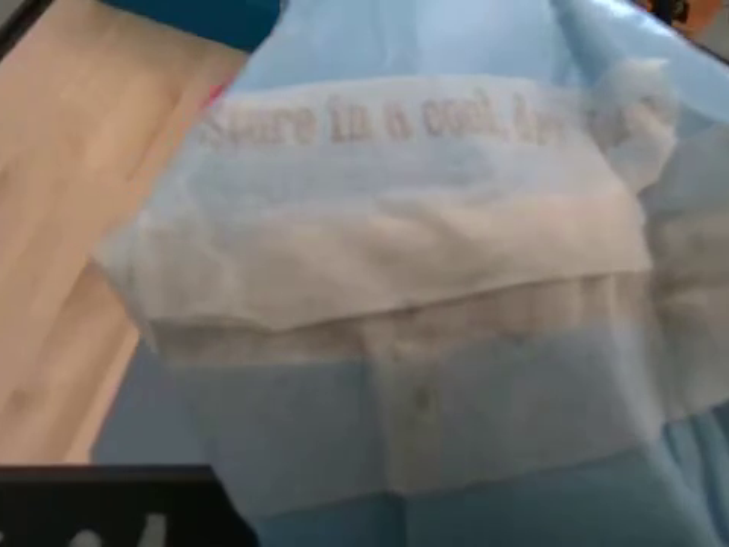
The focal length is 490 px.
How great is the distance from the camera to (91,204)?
0.420 metres

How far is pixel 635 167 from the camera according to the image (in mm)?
59

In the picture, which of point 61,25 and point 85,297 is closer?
point 85,297

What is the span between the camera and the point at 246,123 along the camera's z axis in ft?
0.205

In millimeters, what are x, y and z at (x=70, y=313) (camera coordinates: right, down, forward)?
(-220, 30, 379)

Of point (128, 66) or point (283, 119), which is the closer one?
point (283, 119)

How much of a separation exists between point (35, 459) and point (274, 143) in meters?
0.370

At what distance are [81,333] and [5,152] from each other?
0.174 meters

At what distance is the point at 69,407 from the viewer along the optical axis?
353 millimetres

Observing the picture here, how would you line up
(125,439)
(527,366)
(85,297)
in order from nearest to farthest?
(527,366) → (125,439) → (85,297)

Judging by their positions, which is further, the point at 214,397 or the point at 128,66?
the point at 128,66

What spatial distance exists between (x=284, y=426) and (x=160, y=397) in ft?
1.149

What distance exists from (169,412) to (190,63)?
350 mm

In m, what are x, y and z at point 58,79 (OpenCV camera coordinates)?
(-0.280, -0.177, 0.463)

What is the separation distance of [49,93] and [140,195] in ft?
0.432

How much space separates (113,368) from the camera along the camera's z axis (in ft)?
1.215

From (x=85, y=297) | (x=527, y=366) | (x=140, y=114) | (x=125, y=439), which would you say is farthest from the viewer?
(x=140, y=114)

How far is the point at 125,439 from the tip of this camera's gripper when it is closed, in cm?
31.9

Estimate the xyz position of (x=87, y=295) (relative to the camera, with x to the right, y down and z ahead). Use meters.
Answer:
(-0.213, 0.017, 0.388)

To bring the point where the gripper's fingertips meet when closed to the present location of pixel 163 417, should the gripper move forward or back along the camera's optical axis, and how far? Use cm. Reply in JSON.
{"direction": "forward", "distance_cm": 25.4}

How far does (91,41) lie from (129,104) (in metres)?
0.084

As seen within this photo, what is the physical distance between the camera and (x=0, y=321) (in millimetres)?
365

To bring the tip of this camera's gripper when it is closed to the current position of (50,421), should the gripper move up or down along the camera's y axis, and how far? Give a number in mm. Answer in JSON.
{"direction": "down", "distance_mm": 83}

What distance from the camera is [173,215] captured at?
2.25 inches

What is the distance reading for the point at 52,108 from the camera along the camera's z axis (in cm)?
44.9

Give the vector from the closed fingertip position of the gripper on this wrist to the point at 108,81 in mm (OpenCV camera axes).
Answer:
(-257, -201, 368)

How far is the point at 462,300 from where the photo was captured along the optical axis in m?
0.054
